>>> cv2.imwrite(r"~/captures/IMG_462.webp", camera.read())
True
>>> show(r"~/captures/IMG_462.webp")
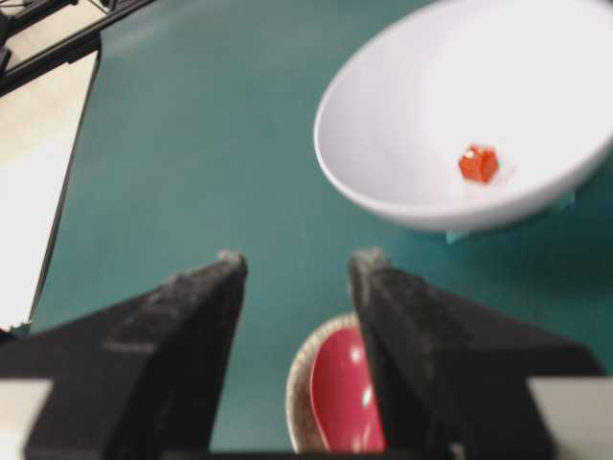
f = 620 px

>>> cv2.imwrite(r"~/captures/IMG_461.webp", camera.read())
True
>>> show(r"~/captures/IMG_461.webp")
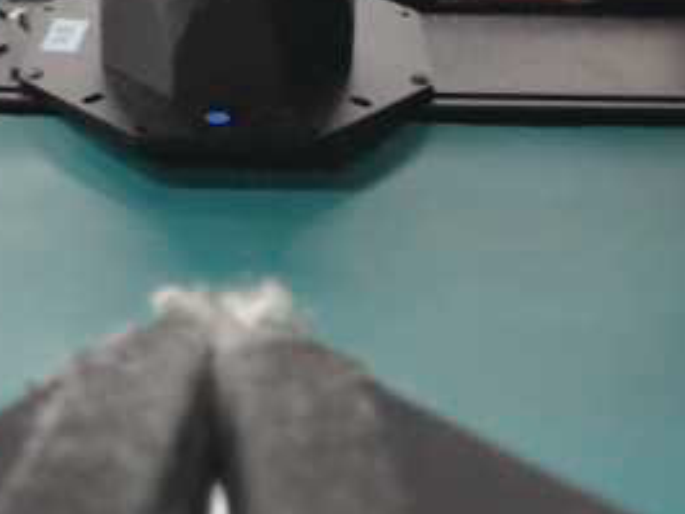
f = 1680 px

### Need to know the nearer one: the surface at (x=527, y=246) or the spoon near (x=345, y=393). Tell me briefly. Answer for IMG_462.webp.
Going with the spoon near (x=345, y=393).

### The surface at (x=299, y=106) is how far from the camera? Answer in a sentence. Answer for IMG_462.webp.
I'd say 446 mm.

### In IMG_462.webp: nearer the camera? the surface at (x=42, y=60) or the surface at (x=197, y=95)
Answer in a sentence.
The surface at (x=197, y=95) is closer to the camera.

